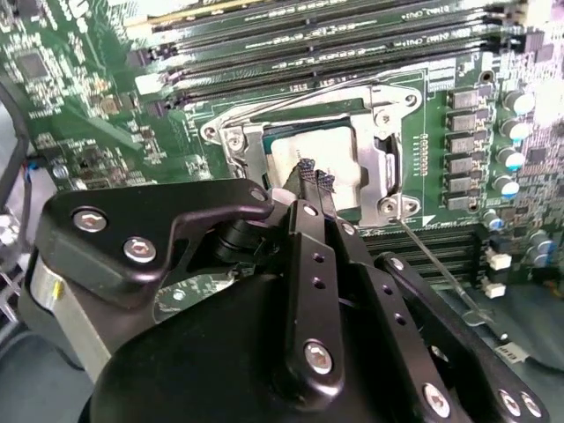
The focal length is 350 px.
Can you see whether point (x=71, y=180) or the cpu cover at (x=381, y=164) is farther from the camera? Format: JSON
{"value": "point (x=71, y=180)"}

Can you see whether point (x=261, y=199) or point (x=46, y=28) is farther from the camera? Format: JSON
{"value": "point (x=46, y=28)"}

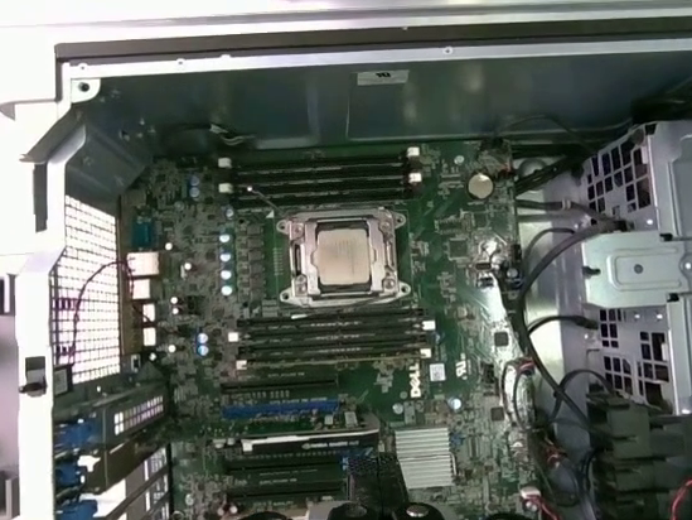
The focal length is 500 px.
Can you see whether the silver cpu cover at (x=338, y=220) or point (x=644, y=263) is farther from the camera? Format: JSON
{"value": "silver cpu cover at (x=338, y=220)"}

